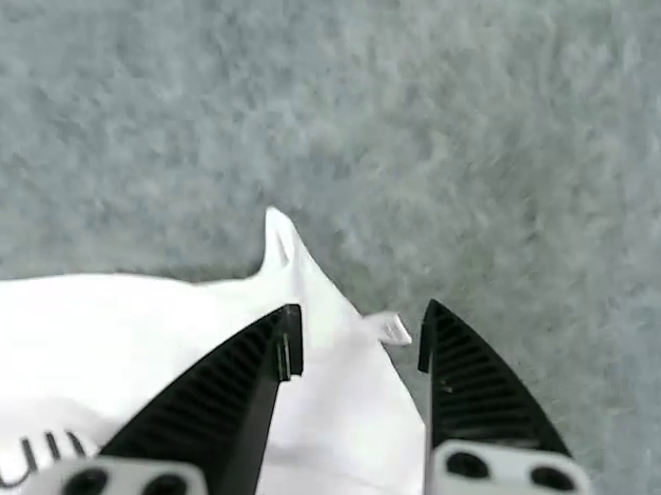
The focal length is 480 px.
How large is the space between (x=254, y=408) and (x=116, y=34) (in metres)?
0.111

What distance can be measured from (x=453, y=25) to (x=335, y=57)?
0.126ft

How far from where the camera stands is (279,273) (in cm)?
15.9

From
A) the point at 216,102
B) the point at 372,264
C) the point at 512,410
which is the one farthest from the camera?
the point at 372,264

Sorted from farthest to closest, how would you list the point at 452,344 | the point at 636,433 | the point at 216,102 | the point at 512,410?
the point at 636,433
the point at 216,102
the point at 452,344
the point at 512,410

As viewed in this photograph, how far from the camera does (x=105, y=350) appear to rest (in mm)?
159

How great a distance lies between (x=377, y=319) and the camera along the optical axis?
0.174m

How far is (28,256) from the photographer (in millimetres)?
148

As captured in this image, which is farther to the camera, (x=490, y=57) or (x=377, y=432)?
(x=377, y=432)

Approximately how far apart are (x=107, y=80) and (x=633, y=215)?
18.5 centimetres

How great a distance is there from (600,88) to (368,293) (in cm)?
10.5

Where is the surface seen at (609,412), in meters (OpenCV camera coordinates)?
(0.118, 0.069, 0.206)

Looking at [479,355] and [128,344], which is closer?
[479,355]

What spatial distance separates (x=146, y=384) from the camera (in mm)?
162

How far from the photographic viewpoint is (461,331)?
117mm

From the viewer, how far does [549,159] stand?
0.168m

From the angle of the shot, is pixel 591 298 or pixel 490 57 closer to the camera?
pixel 490 57

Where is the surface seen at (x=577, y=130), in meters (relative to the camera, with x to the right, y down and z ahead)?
(0.085, -0.040, 0.167)

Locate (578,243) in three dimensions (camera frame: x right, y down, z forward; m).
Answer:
(0.091, -0.001, 0.179)

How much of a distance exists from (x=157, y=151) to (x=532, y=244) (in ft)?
0.436

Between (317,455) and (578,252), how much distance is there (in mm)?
122

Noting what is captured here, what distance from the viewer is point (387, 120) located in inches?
6.06

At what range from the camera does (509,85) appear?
0.158m
